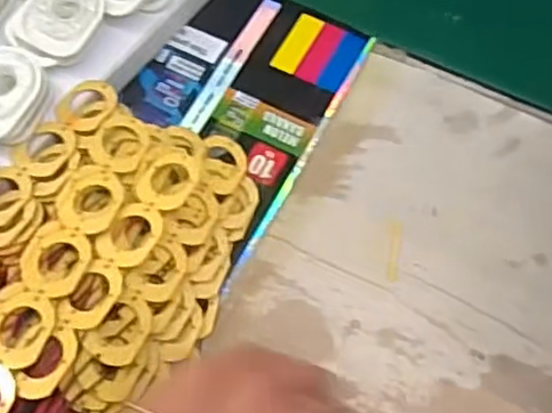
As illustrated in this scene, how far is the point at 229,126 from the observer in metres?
0.47

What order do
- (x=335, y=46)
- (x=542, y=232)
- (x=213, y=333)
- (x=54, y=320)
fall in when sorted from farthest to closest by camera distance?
(x=335, y=46)
(x=542, y=232)
(x=213, y=333)
(x=54, y=320)

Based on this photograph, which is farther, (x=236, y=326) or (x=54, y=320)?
(x=236, y=326)

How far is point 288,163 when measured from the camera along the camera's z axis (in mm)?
455

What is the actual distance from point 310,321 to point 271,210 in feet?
0.24

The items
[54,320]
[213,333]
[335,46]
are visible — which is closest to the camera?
[54,320]

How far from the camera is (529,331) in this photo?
41.4 cm

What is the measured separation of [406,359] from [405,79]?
18.8 centimetres

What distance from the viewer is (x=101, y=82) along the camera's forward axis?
1.435 feet

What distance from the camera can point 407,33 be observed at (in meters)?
0.59

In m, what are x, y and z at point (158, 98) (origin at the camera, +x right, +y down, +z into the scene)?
(-0.080, -0.074, 0.473)

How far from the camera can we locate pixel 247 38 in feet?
1.61

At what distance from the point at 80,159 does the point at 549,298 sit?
0.28 metres

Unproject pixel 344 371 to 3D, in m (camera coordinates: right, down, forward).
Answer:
(0.036, 0.088, 0.398)

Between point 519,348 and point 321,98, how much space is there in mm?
191

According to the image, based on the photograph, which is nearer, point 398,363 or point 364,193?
point 398,363

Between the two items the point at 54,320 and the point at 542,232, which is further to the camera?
the point at 542,232

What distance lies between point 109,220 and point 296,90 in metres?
0.16

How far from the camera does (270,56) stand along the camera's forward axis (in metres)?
0.49

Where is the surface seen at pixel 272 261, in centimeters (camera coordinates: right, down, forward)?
(-0.3, 3.2, 42.5)

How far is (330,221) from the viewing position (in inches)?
17.33

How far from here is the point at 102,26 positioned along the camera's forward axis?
447 millimetres

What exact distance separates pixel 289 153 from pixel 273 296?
9.6 centimetres
